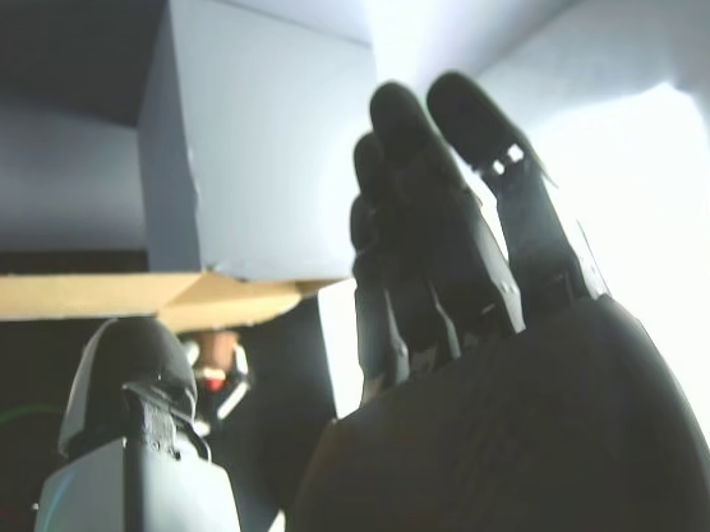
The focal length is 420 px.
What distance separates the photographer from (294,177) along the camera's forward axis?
0.27 meters

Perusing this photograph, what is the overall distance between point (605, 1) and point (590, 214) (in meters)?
0.15

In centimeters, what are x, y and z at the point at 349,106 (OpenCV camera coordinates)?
(-0.3, -11.2, 30.9)

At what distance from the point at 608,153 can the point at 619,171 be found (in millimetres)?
16

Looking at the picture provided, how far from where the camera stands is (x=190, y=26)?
25.9 cm

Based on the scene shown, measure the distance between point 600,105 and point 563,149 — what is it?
0.04 metres

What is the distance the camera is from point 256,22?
28.3 cm

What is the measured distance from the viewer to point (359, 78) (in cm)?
32.0

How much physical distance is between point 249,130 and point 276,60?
0.186ft

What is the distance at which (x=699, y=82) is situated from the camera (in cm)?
22.6

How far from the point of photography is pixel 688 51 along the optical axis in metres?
0.23

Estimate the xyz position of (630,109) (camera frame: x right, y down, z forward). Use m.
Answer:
(0.179, -0.103, 0.262)

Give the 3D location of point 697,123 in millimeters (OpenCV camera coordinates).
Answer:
(197, -83, 226)

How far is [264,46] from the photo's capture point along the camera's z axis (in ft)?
0.93

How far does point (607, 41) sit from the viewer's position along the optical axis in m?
0.28

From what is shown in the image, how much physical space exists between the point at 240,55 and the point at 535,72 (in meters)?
0.22

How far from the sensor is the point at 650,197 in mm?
248

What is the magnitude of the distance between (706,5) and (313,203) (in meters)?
0.26
